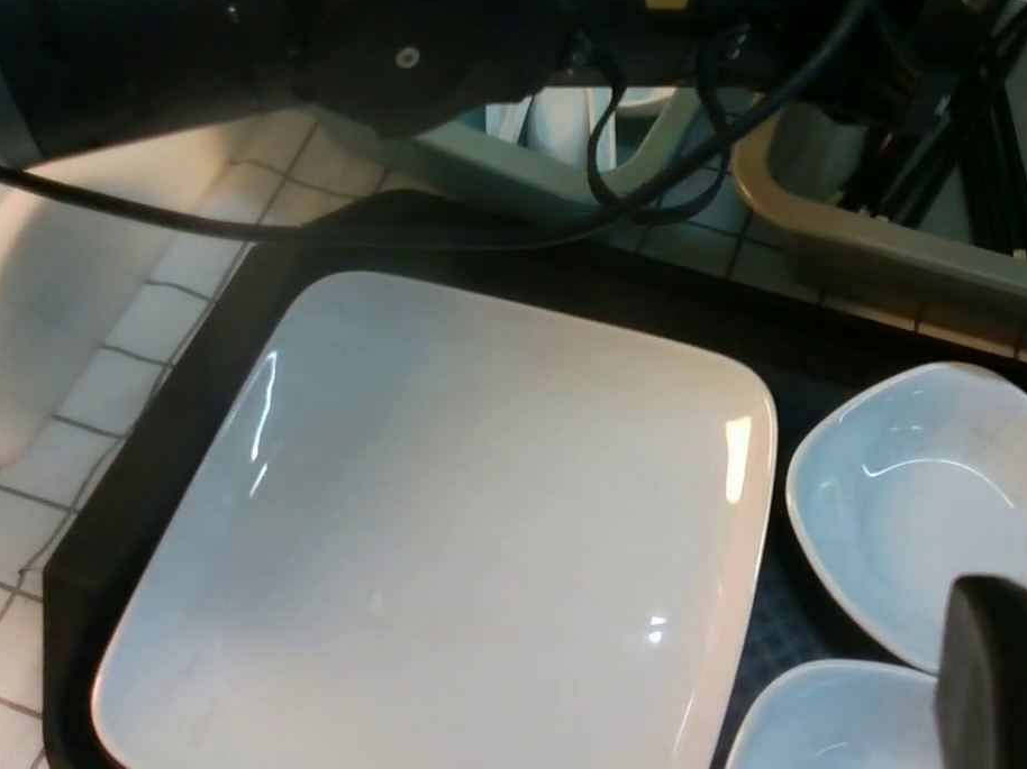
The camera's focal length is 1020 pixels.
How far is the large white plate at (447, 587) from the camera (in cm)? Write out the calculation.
Real size ≈ 24.5 cm
Opposite edges: (180, 506), (747, 619)
Size in the image = √((747 − 180)² + (619 − 506)²) = 578 px
Distance = focal length × real size ÷ size in the image = 1020 × 24.5 ÷ 578 = 43.2 cm
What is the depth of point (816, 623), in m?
0.42
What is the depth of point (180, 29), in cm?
24.9
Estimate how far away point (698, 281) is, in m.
0.50
